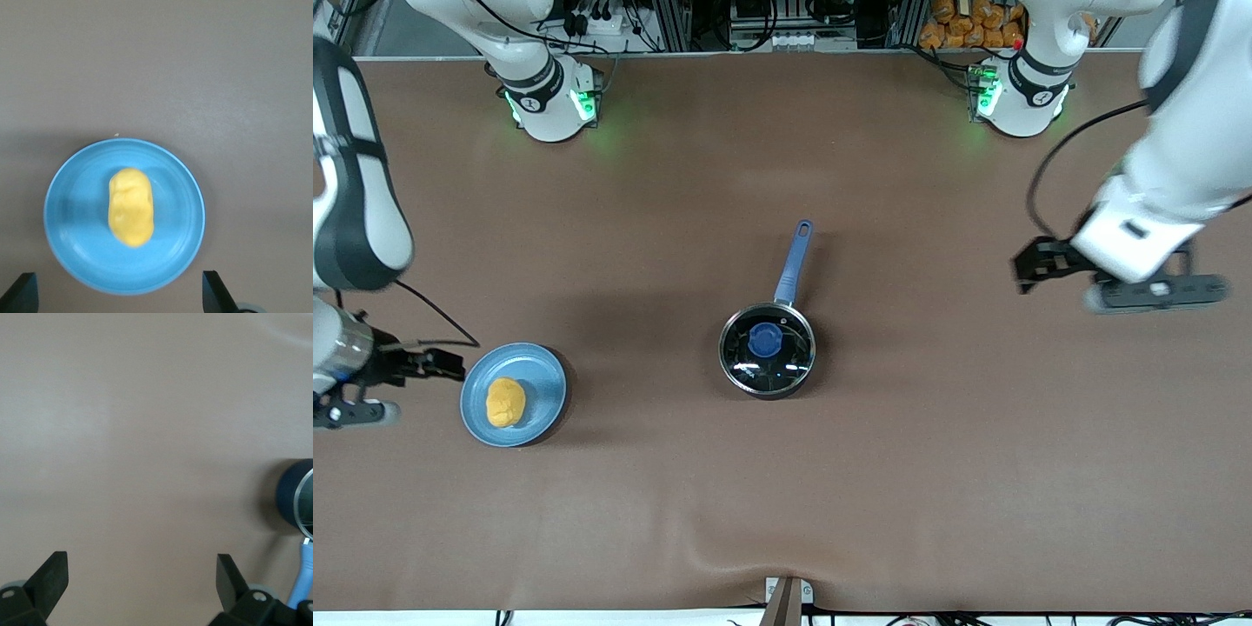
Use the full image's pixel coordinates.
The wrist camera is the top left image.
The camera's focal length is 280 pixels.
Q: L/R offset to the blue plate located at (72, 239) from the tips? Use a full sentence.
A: Compared with the fingertips, the blue plate located at (72, 239) sits off to the side by 2.9 inches left.
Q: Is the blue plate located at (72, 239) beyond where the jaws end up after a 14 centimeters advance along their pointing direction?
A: yes
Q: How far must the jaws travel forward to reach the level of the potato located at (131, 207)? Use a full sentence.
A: Measured along the approach axis, the fingertips are short of the potato located at (131, 207) by 6.1 inches.
